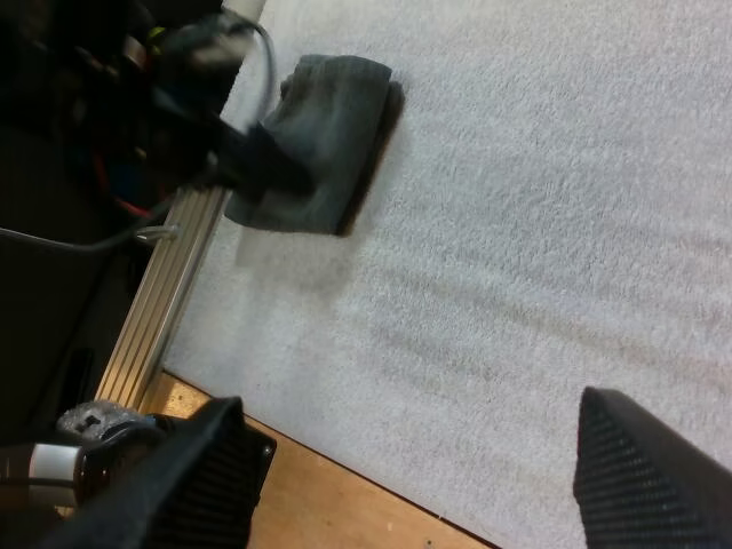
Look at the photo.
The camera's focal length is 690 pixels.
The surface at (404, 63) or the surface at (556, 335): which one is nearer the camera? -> surface at (556, 335)
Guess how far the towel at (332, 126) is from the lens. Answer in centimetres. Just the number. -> 53.3
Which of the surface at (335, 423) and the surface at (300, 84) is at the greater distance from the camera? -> surface at (300, 84)
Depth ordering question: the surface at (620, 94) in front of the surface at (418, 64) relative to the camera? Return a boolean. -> True
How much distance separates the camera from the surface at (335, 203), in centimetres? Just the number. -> 54.1
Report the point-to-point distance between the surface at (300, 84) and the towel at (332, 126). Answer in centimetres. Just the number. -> 6.6
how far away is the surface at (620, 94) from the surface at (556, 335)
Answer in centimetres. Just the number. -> 13.9
